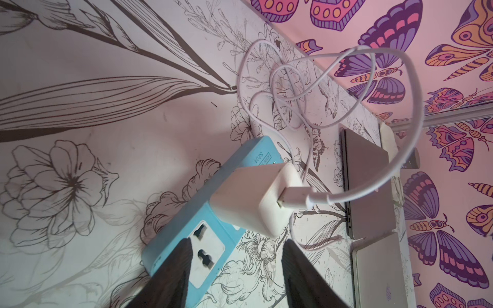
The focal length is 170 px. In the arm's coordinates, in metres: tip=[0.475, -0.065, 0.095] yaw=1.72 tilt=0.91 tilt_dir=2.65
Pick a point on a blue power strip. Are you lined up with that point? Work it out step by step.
Blue power strip: pixel (257, 152)
Going straight down, the gripper lands at: (199, 232)
Gap right in the picture ≈ 0.062 m
Gap up in the picture ≈ 0.067 m
Picture right, in the arm's axes = (cos(yaw), sin(yaw)) = (cos(1.72), sin(1.72)) = (-0.149, 0.989)
Picture up, in the arm's axes = (-sin(yaw), cos(yaw)) = (-0.989, -0.149)
Move = gap right × picture right + gap up × picture up = 0.062 × (-0.149, 0.989) + 0.067 × (-0.989, -0.149) = (-0.076, 0.051) m
Target = tip + move = (0.475, -0.065) + (-0.076, 0.051) = (0.399, -0.014) m
Distance to move = √((-0.076)² + 0.051²) = 0.092 m
Lined up (within 0.02 m)? 0.092 ≥ 0.02, so no
